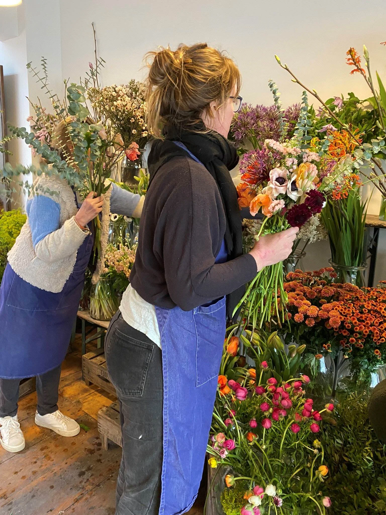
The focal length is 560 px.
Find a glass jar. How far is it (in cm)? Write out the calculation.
Location: (349, 273)
Edge pixels: (328, 262), (364, 277)
Apparent size = √((364 - 328)² + (277 - 262)²) = 39 px
Actual size ≈ 13.1 cm
Distance from the camera = focal length × actual size / apparent size = 560 × 13.1 / 39 = 188.1 cm
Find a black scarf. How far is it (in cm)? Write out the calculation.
Location: (219, 170)
Edge pixels: (186, 130), (243, 292)
Apparent size = √((243 - 186)² + (292 - 130)²) = 172 px
Actual size ≈ 46.3 cm
Distance from the camera = focal length × actual size / apparent size = 560 × 46.3 / 172 = 150.7 cm
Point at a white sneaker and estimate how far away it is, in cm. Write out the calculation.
Location: (58, 423)
Edge pixels: (35, 416), (80, 430)
Apparent size = √((80 - 35)² + (430 - 416)²) = 47 px
Actual size ≈ 19.9 cm
Distance from the camera = focal length × actual size / apparent size = 560 × 19.9 / 47 = 237.1 cm
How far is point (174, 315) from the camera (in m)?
1.518
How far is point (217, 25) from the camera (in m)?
2.391
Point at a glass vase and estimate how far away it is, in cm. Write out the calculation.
Location: (103, 300)
Edge pixels: (103, 277), (103, 319)
Apparent size = 319 - 277 = 42 px
Actual size ≈ 19.5 cm
Distance from the camera = focal length × actual size / apparent size = 560 × 19.5 / 42 = 260.0 cm
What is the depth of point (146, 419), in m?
1.538
